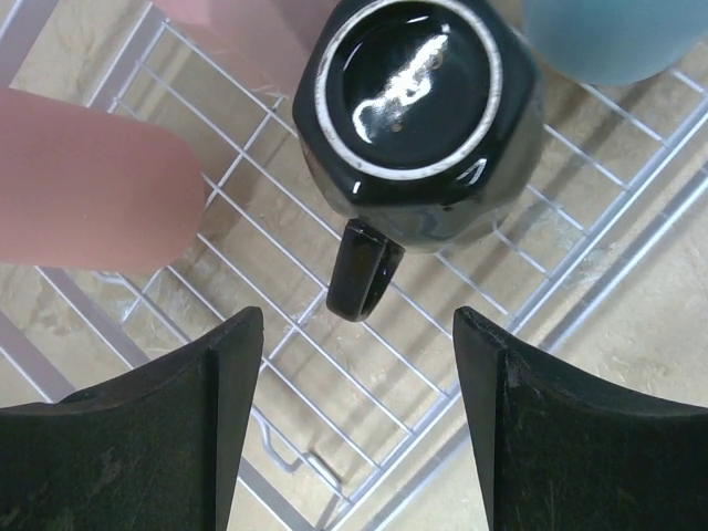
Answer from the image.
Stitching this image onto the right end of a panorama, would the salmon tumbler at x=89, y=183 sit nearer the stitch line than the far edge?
Yes.
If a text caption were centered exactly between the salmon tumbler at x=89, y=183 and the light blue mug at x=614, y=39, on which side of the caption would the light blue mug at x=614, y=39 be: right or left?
Right.
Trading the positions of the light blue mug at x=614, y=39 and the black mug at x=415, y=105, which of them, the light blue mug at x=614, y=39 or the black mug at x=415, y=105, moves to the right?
The black mug.
